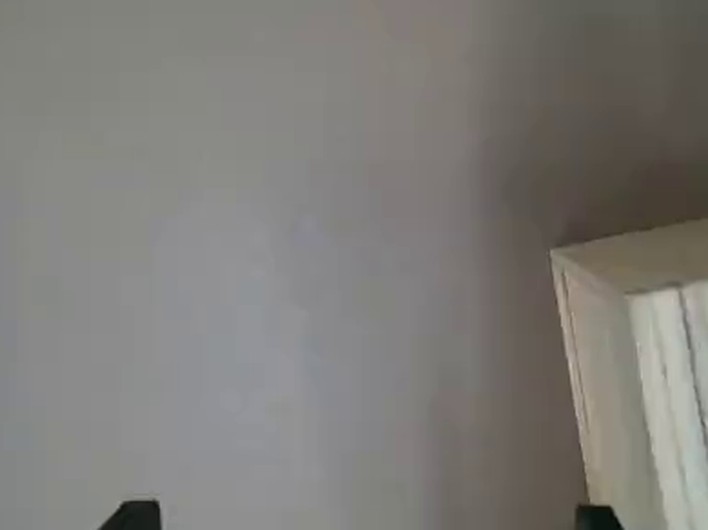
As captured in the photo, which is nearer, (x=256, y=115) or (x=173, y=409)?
(x=256, y=115)

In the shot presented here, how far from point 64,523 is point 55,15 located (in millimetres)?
426

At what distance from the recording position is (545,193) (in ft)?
1.829

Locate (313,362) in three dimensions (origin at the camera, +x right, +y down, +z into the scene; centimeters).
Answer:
(-3.3, 8.1, 59.1)

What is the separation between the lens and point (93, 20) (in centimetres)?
57.0

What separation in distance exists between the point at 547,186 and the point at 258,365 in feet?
0.916

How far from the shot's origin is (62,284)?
0.600 meters

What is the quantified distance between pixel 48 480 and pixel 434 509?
0.336 metres

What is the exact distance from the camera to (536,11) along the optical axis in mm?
541

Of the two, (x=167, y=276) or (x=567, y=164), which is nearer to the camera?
(x=567, y=164)

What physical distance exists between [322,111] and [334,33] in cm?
6.0

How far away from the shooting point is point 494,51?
0.547m

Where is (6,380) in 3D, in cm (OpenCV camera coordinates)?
(-29.3, 9.8, 61.5)

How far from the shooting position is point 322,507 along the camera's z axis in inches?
23.88

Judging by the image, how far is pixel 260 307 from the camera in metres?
0.589

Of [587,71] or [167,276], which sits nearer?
[587,71]

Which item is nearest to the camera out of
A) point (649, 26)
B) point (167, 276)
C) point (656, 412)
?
point (656, 412)

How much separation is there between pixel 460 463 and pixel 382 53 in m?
0.344

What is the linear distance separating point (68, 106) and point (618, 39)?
437 mm

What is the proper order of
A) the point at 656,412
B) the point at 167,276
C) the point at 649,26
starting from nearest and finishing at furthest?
the point at 656,412, the point at 649,26, the point at 167,276

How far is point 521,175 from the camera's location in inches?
21.94

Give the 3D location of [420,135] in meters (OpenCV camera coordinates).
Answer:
(0.053, -0.103, 0.560)

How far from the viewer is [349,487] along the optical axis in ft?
1.976
